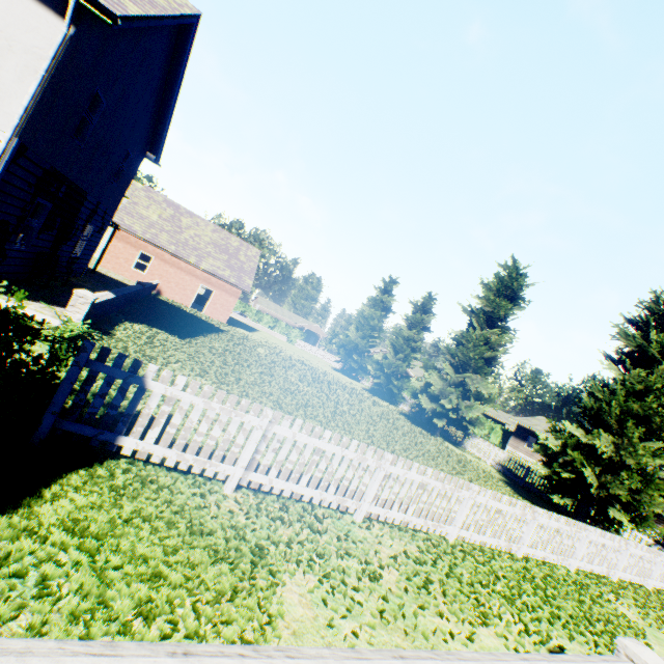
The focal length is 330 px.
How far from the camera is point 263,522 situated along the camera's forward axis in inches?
179

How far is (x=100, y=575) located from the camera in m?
2.79

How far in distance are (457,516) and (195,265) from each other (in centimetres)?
2598

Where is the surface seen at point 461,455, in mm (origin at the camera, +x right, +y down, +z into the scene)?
(7733, 7422, 19875)

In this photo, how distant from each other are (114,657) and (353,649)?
4.94 feet

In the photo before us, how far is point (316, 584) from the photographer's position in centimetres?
389

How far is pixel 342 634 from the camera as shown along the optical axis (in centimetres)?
346

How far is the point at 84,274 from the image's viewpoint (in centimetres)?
1644

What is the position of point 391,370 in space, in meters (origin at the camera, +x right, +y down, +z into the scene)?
(5.12, 3.34, 28.48)

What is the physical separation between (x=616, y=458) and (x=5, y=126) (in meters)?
22.1

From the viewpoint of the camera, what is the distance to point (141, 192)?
92.9ft

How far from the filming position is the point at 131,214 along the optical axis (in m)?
26.0

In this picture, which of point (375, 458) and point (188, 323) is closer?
point (375, 458)

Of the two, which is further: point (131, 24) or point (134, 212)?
point (134, 212)

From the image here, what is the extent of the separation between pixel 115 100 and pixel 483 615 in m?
15.9

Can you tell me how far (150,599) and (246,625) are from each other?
0.89m

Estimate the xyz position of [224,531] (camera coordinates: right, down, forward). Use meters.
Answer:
(-1.29, 2.41, 4.00)

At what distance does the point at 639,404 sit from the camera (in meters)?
13.6

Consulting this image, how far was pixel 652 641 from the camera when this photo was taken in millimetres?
7066

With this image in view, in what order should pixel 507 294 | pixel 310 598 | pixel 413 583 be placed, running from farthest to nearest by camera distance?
pixel 507 294 > pixel 413 583 > pixel 310 598

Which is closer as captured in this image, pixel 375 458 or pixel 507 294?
pixel 375 458

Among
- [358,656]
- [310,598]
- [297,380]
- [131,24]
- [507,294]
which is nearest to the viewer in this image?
[358,656]

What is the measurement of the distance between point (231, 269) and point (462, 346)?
791 inches
